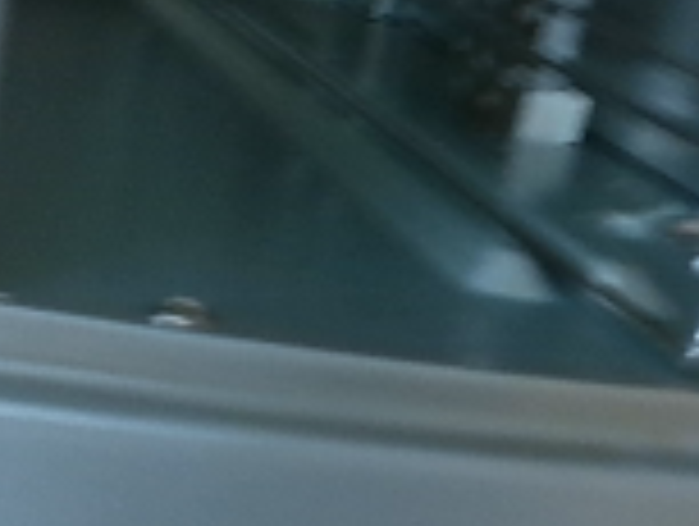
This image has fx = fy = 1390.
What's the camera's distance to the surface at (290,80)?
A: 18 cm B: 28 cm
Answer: B
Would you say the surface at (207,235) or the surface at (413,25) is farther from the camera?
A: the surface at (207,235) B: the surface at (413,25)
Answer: B
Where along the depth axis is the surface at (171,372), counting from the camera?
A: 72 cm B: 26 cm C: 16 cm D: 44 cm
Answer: C
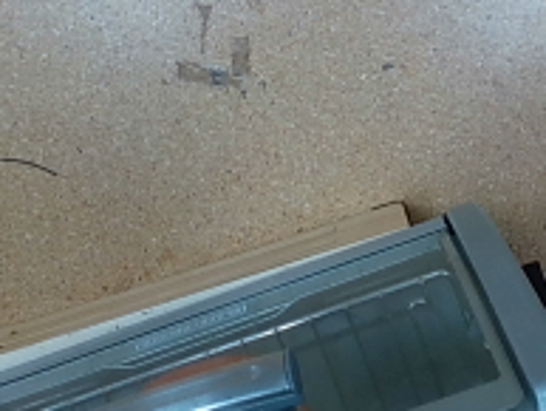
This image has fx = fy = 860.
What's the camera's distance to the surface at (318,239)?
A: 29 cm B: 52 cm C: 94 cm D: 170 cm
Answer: B
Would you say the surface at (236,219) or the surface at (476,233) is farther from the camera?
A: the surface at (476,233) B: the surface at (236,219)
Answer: B
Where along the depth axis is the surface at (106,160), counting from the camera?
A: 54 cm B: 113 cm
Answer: A
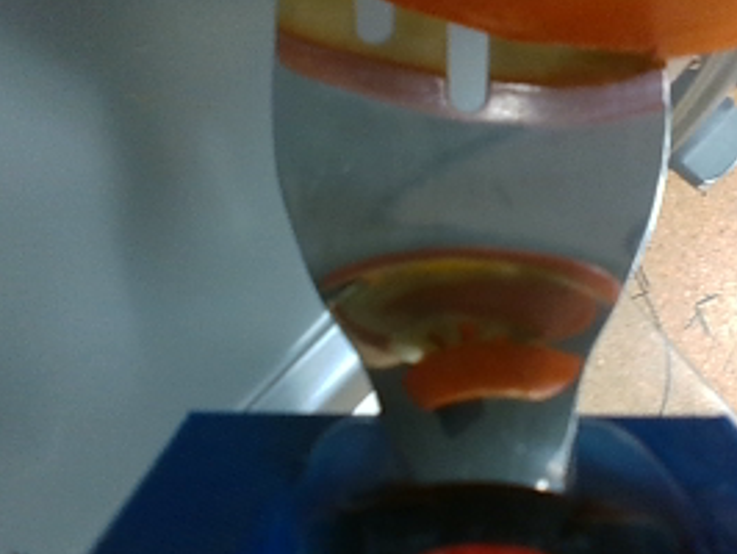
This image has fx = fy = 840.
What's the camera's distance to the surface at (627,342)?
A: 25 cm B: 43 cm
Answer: B
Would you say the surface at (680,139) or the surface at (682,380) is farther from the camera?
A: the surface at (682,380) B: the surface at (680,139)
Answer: A
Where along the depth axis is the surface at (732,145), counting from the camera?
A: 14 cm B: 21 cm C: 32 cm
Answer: C
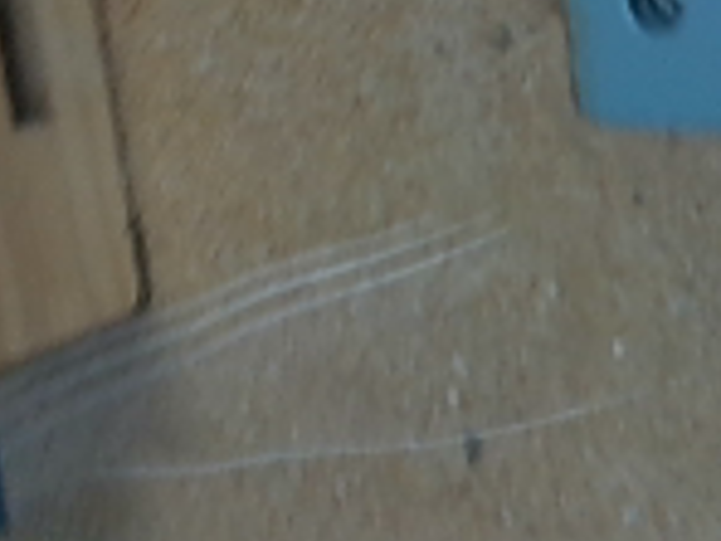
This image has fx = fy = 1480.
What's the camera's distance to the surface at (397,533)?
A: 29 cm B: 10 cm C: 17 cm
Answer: A
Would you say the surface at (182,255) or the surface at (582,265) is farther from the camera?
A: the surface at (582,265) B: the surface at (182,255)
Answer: B
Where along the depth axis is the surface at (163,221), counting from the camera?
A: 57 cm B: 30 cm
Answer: B
